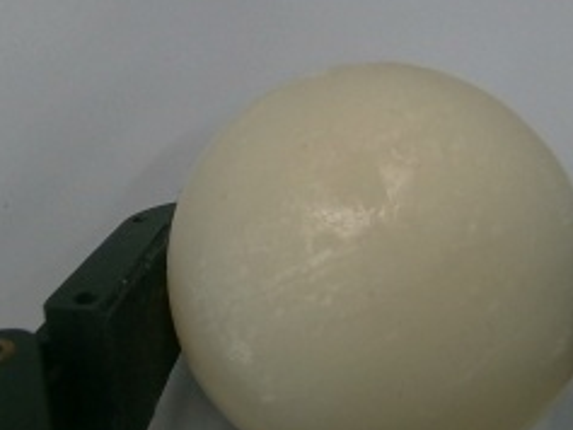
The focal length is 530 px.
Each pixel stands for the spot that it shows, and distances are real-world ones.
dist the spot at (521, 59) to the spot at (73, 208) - 11 centimeters
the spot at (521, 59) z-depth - 13 centimeters
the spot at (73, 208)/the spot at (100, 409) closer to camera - the spot at (100, 409)
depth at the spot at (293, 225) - 7 centimeters
